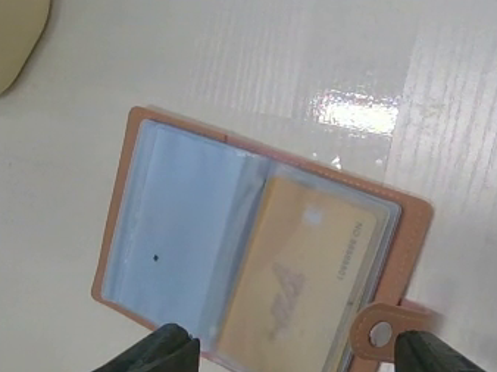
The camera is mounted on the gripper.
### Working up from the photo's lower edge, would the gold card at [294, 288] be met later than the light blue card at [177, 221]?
No

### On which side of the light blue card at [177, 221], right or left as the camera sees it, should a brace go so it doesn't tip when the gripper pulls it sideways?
Right

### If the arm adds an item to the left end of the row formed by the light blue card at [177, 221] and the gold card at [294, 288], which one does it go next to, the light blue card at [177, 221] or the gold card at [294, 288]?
The light blue card

